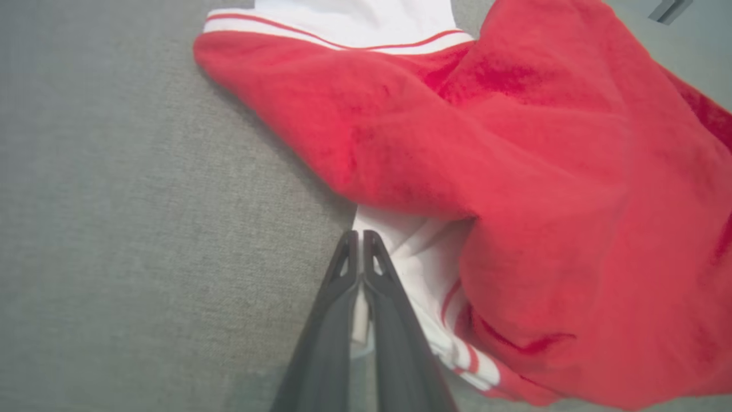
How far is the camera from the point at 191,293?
11.6 cm

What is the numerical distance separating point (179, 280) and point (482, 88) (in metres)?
0.17

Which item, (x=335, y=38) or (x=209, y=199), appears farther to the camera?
(x=335, y=38)

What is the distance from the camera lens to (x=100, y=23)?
15.8 cm

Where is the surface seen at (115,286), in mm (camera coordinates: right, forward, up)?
(-103, 111, -28)

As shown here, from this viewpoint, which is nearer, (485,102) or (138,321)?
(138,321)

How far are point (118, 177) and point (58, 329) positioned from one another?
6.7 cm

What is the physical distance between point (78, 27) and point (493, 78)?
9.55 inches

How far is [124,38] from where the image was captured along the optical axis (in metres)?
0.15

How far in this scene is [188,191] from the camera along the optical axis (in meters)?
0.13

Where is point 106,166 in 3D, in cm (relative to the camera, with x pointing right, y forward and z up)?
(-12.0, 12.5, 2.4)

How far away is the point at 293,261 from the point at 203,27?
0.513 ft

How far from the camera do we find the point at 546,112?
13.5cm

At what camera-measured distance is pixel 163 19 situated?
0.17 meters

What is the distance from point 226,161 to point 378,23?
0.385 feet

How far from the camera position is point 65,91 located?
0.444 feet

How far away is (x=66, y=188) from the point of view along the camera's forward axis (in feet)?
0.39

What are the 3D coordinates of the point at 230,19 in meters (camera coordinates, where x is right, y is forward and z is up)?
(-0.072, 0.145, 0.106)

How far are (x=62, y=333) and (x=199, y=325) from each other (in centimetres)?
5.2

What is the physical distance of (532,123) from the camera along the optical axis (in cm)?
13.4

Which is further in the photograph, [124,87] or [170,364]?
[124,87]
